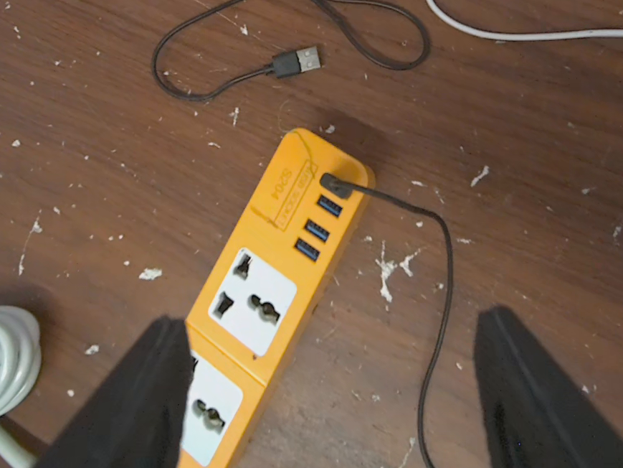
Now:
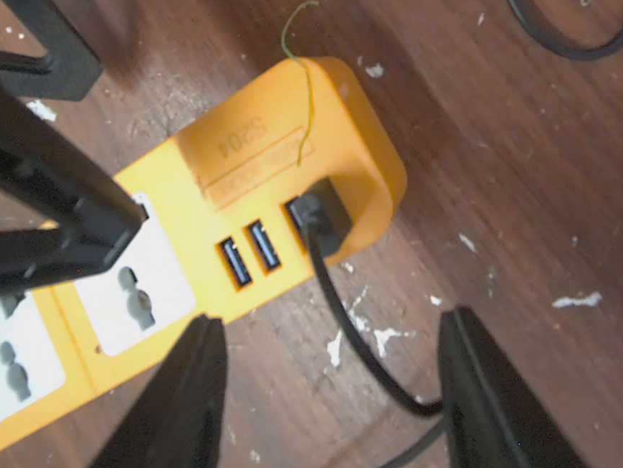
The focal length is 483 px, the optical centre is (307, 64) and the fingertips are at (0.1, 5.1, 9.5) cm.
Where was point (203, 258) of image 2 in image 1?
[290, 259]
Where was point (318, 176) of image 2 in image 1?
[326, 177]
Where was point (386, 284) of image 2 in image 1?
[391, 232]
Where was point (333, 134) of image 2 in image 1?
[324, 153]
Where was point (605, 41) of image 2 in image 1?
[421, 54]
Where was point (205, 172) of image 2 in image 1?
[270, 213]
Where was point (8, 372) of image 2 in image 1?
[204, 419]
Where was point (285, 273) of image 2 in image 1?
[334, 235]
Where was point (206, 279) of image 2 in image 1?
[296, 270]
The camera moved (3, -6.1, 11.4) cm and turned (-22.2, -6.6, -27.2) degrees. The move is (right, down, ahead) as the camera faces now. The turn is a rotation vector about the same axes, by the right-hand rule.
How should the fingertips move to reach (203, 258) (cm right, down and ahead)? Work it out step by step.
Same point in image 1: (290, 259)
Lens distortion: small
Without the rotation = (290, 259) rotated by (22.2, 6.6, 27.2) degrees = (305, 54)
Parallax in y = 54 - 258 = -204 px
Pixels from centre = 54 - 64 = -10 px
Depth = (focal length * move down - pixels from centre * move ahead) / parallax = (483 * (-6.1) - (-10) * 11.4) / (-204) = (-2946.3 - (-114)) / (-204) = -2832.3 / (-204) = 13.9 cm
Right of the camera: about -3.0 cm
Down from the camera: about 5.2 cm
Offset = (right, down, depth) - fingertips = (-3.0, 5.2, 13.9) - (0.1, 5.1, 9.5) = (-3.1, 0.1, 4.4) cm
Between the fingers? no
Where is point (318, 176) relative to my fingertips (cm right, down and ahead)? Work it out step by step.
Same point in image 1: (326, 177)
Lens distortion: small
Without the rotation = (326, 177) rotated by (22.2, 6.6, 27.2) degrees = (370, 4)
Parallax in y = 4 - 176 = -172 px
Pixels from centre = 4 - 64 = -60 px
Depth = (focal length * move down - pixels from centre * move ahead) / parallax = (483 * (-6.1) - (-60) * 11.4) / (-172) = (-2946.3 - (-684)) / (-172) = -2262.3 / (-172) = 13.2 cm
Right of the camera: about 0.3 cm
Down from the camera: about 2.9 cm
Offset = (right, down, depth) - fingertips = (0.3, 2.9, 13.2) - (0.1, 5.1, 9.5) = (0.2, -2.2, 3.7) cm
Between the fingers? no
